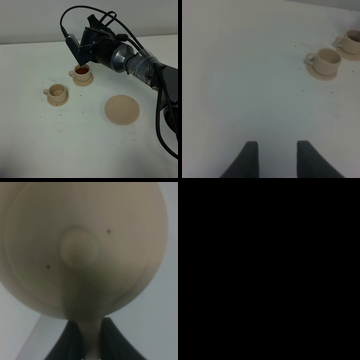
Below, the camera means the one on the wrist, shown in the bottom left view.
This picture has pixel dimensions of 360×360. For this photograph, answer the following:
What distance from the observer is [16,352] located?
0.447 metres

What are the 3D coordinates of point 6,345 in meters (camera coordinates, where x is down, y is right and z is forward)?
(0.131, -0.146, 0.395)

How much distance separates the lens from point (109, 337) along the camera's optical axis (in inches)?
3.69

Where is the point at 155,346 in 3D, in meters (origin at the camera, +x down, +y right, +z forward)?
(0.121, 0.105, 0.367)

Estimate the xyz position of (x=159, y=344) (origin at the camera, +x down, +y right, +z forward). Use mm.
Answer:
(117, 111, 366)

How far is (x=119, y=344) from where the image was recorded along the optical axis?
88 mm

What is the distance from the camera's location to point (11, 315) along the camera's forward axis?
12.94 inches

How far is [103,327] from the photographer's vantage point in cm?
10.4

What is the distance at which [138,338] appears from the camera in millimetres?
349

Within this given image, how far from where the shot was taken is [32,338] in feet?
1.445

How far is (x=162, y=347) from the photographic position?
1.217ft

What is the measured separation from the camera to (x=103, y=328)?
102 mm

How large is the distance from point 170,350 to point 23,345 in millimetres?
270
